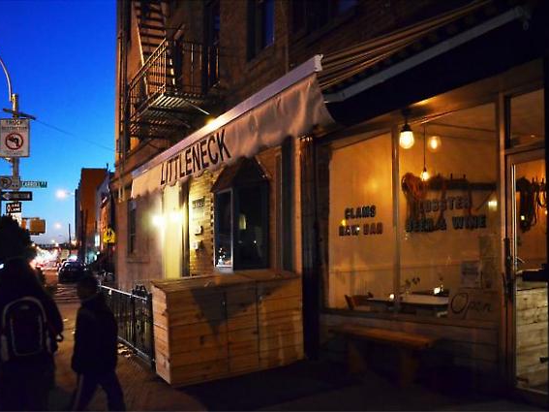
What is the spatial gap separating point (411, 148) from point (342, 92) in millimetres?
1967

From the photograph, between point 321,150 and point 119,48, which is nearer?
point 321,150

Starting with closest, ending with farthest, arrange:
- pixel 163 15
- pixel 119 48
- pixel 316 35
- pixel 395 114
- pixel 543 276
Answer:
pixel 543 276 < pixel 395 114 < pixel 316 35 < pixel 163 15 < pixel 119 48

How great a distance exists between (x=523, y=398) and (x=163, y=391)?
384cm

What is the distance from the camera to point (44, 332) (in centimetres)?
418

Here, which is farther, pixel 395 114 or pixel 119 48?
pixel 119 48

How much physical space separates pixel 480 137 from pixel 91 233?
64195 millimetres

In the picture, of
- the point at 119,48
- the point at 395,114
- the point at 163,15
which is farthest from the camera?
the point at 119,48

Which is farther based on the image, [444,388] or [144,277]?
[144,277]

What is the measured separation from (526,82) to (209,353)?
452 cm

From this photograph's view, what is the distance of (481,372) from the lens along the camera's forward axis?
5.98 m

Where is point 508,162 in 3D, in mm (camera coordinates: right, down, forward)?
(2349, -437, 5940)

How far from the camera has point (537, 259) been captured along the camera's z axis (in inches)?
242

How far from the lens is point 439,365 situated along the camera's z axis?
624 centimetres

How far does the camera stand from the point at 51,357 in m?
4.24

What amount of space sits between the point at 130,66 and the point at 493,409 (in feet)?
59.1

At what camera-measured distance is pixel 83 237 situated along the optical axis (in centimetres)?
6769

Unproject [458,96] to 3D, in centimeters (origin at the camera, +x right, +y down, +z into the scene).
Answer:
(201, -119, 646)

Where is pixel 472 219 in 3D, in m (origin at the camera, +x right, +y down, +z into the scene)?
(2.39, 0.16, 7.15)

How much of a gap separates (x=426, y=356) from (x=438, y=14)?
3754 mm

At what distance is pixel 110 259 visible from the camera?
2646 cm

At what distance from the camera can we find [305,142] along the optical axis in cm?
867

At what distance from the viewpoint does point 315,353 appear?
795cm
